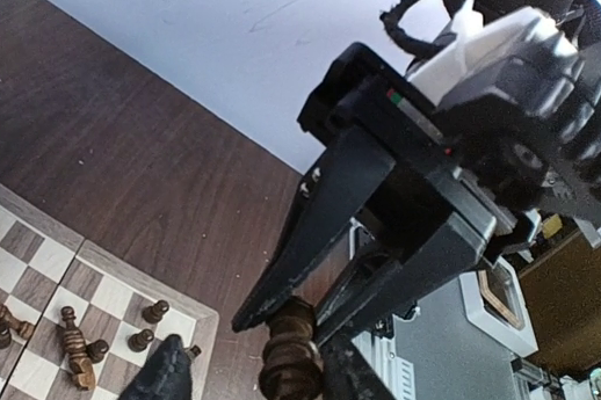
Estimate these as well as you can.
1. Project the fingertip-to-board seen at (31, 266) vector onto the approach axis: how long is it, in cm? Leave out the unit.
14.2
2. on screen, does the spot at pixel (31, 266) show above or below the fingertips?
above
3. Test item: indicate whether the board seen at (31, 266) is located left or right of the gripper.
left
